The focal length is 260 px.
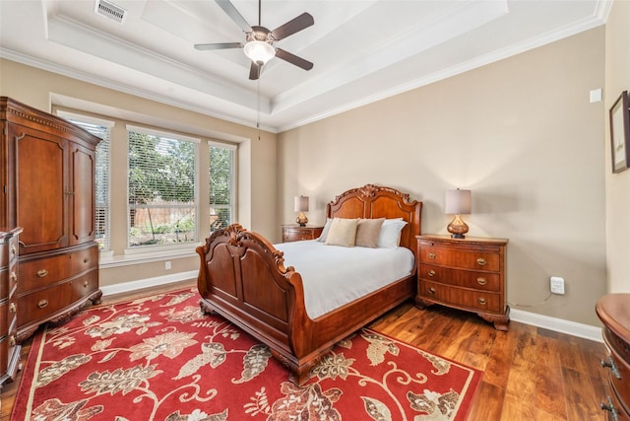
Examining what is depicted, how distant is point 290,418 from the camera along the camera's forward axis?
1.47 meters

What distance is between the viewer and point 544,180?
8.63 feet

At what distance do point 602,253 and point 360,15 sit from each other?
328cm

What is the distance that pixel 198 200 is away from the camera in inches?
189

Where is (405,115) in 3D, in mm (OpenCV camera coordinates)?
(1293, -1357, 3686)

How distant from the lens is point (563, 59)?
8.34ft

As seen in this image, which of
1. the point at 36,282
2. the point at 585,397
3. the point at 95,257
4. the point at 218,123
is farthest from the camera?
the point at 218,123

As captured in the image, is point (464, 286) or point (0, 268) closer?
point (0, 268)

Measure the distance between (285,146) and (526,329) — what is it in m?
4.77

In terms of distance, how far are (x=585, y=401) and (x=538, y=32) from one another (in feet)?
10.4

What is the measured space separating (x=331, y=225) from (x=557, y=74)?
9.61ft

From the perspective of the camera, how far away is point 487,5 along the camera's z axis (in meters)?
2.40

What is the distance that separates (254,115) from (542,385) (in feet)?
16.4

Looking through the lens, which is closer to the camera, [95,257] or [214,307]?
[214,307]

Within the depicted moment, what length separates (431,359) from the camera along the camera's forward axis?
2.05 m

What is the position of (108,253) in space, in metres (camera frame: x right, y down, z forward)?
(-3.03, 0.64, 3.77)

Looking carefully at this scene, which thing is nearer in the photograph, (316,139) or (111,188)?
(111,188)

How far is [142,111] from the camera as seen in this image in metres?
3.79

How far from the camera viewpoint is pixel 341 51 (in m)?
3.33

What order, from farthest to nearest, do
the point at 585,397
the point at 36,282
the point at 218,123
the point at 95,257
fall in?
the point at 218,123, the point at 95,257, the point at 36,282, the point at 585,397

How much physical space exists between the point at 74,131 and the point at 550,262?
17.2ft

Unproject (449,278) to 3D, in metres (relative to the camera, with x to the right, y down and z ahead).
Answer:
(1.49, 0.75, 2.84)

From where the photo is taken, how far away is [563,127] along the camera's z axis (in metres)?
2.54
